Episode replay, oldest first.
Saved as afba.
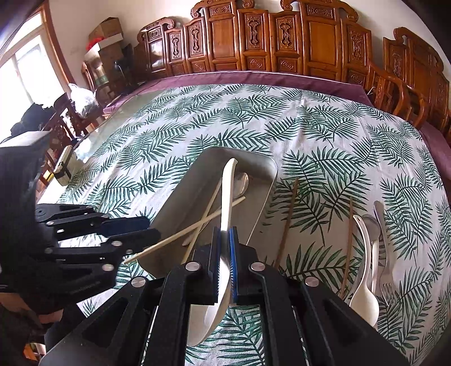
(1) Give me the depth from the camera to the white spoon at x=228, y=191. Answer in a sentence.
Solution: The distance between the lens and the white spoon at x=228, y=191 is 0.139 metres.
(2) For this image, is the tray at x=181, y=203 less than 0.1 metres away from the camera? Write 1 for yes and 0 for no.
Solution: 0
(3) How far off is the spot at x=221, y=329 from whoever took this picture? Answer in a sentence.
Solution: Seen from the camera, the spot at x=221, y=329 lies at a depth of 0.160 metres.
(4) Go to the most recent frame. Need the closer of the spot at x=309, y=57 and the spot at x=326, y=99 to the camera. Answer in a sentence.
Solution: Out of the spot at x=309, y=57 and the spot at x=326, y=99, closest to the camera is the spot at x=326, y=99.
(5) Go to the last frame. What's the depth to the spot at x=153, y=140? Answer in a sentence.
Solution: The spot at x=153, y=140 lies at roughly 0.417 metres from the camera.
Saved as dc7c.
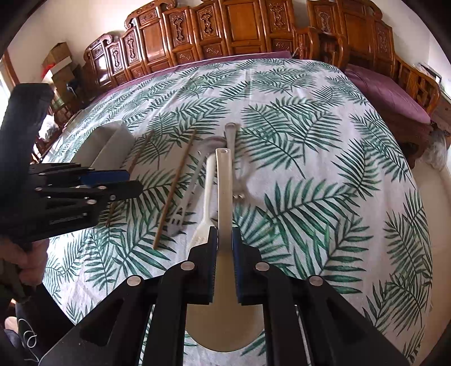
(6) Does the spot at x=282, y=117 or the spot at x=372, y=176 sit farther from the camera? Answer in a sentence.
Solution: Of the pair the spot at x=282, y=117 and the spot at x=372, y=176, the one farther out is the spot at x=282, y=117.
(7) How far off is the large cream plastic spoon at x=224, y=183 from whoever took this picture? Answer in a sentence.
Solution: The photo places the large cream plastic spoon at x=224, y=183 at a depth of 0.133 metres.
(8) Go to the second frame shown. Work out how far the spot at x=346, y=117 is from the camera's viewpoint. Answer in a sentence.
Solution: From the lens, the spot at x=346, y=117 is about 0.243 metres away.
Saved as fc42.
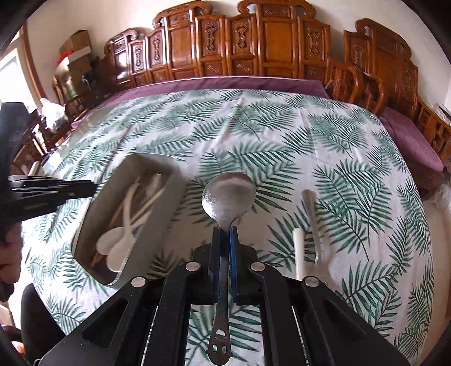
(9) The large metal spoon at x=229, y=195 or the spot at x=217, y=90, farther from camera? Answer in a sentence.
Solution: Between the large metal spoon at x=229, y=195 and the spot at x=217, y=90, the object deeper in the scene is the spot at x=217, y=90.
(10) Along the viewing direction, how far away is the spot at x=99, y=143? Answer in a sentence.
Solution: The camera is separated from the spot at x=99, y=143 by 0.440 metres.
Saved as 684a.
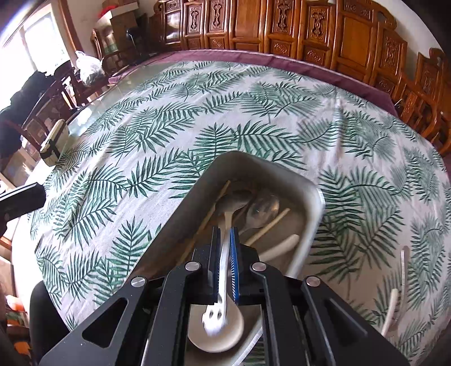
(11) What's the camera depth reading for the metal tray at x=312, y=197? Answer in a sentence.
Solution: The range from the camera to the metal tray at x=312, y=197 is 0.158 metres.
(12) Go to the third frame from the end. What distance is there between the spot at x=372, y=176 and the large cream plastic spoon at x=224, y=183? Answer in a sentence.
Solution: From the spot at x=372, y=176 to the large cream plastic spoon at x=224, y=183 it is 0.208 metres.
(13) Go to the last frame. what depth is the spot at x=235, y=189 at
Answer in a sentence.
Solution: In camera coordinates, the spot at x=235, y=189 has a depth of 0.217 metres.
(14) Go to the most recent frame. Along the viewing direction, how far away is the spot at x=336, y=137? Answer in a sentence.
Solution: The photo places the spot at x=336, y=137 at a depth of 0.258 metres.
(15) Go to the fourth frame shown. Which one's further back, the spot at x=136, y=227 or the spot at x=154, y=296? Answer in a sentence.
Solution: Ranking the spot at x=136, y=227 and the spot at x=154, y=296 by depth, the farther comes out as the spot at x=136, y=227.
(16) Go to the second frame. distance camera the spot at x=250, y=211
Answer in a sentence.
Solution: Looking through the camera, the spot at x=250, y=211 is about 0.185 metres away.
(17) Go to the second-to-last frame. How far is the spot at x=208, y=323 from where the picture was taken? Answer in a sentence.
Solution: The z-distance from the camera to the spot at x=208, y=323 is 0.157 metres.
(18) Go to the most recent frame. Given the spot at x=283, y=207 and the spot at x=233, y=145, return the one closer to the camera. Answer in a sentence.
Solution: Between the spot at x=283, y=207 and the spot at x=233, y=145, the one more in the foreground is the spot at x=283, y=207.
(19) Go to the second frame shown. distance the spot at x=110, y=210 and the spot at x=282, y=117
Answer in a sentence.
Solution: The actual distance between the spot at x=110, y=210 and the spot at x=282, y=117 is close to 0.313 metres.
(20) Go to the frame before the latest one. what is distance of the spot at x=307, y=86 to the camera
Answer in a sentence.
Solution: The spot at x=307, y=86 lies at roughly 0.794 metres from the camera.
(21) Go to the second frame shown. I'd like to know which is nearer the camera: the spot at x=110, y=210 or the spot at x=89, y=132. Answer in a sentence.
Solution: For the spot at x=110, y=210 versus the spot at x=89, y=132, closer to the camera is the spot at x=110, y=210.
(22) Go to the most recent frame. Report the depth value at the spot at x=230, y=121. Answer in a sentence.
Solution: The camera is separated from the spot at x=230, y=121 by 0.299 metres.
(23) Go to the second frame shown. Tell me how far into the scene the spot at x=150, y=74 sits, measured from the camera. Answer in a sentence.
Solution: The spot at x=150, y=74 has a depth from the camera of 1.079 metres.
